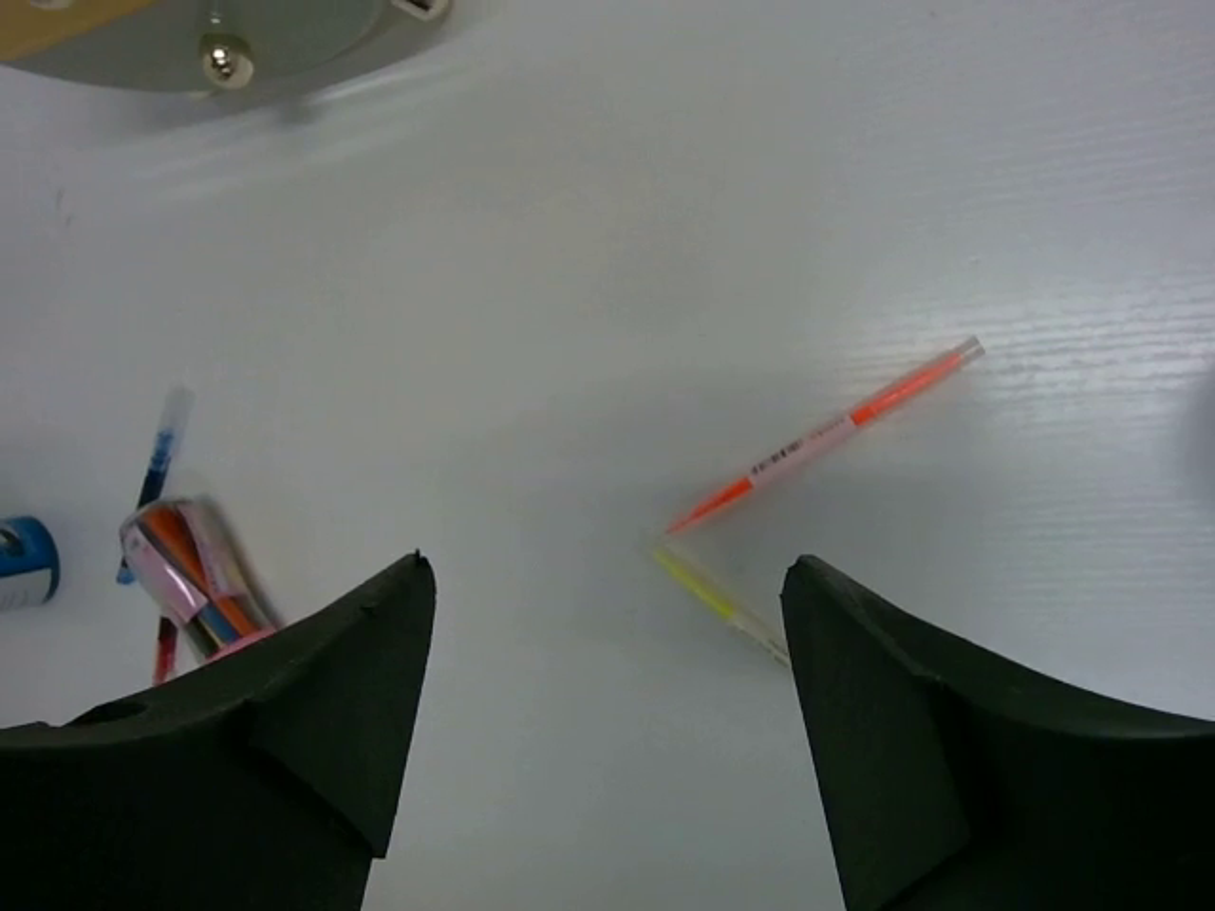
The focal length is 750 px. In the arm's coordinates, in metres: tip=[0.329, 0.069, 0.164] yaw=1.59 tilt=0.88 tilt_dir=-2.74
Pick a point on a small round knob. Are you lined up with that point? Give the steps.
Small round knob: pixel (224, 55)
Where the gripper would land if lowered straight down: (788, 491)
Error right in the image ≈ -0.237 m
Error up in the image ≈ 0.195 m
Image right, in the arm's axes = (cos(yaw), sin(yaw)) = (cos(1.59), sin(1.59)) = (-0.019, 1.000)
Image up, in the arm's axes = (-sin(yaw), cos(yaw)) = (-1.000, -0.019)
Move = error right × image right + error up × image up = -0.237 × (-0.019, 1.000) + 0.195 × (-1.000, -0.019) = (-0.190, -0.241) m
Goal = tip + move = (0.329, 0.069) + (-0.190, -0.241) = (0.139, -0.172) m
Distance to move = √((-0.190)² + (-0.241)²) = 0.307 m
Lined up (within 0.02 m)? 0.307 ≥ 0.02, so no
